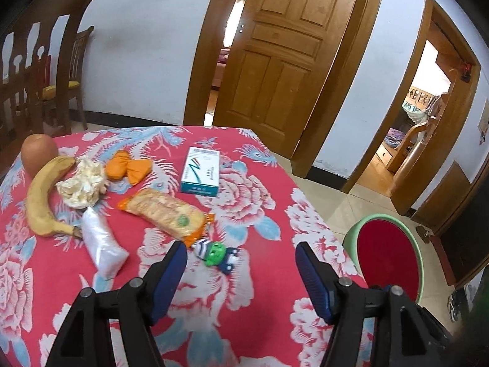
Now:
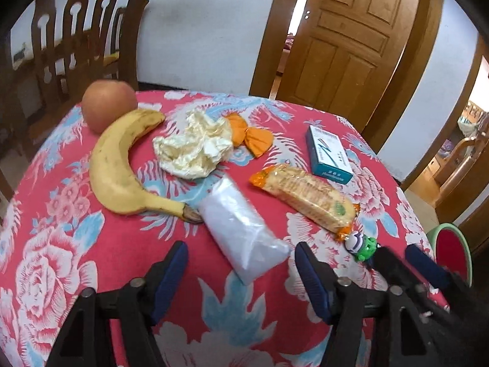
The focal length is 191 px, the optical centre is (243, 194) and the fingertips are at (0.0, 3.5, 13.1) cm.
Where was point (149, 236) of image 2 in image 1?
[58, 250]
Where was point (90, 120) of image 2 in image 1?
[27, 167]
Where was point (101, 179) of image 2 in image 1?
[30, 214]
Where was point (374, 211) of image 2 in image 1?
[247, 217]
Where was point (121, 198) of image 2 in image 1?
[40, 226]
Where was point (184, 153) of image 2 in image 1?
[76, 191]
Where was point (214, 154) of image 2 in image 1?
[88, 190]
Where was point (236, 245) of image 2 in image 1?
[92, 251]
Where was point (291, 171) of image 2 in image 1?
[151, 194]
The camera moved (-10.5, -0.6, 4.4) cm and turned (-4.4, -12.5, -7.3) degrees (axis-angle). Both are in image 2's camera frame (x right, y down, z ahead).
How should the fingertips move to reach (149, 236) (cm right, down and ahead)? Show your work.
Match in image 1: (58, 250)
Lens distortion: too large to triangulate
Depth by eye ≈ 12.4 cm
Right of the camera ≈ -6.8 cm
Down from the camera ≈ 3.1 cm
From the fingertips = (right, down, depth) − fingertips = (-6.8, 3.1, 12.4) − (0.0, 3.5, 13.1) = (-6.8, -0.4, -0.7) cm
Between the fingers? no
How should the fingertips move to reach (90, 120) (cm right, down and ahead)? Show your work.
Match in image 1: (27, 167)
Lens distortion: too large to triangulate
Depth by eye ≈ 15.5 cm
Right of the camera ≈ -17.7 cm
Down from the camera ≈ -8.5 cm
From the fingertips = (right, down, depth) − fingertips = (-17.7, -8.5, 15.5) − (0.0, 3.5, 13.1) = (-17.7, -12.0, 2.4) cm
Between the fingers? no
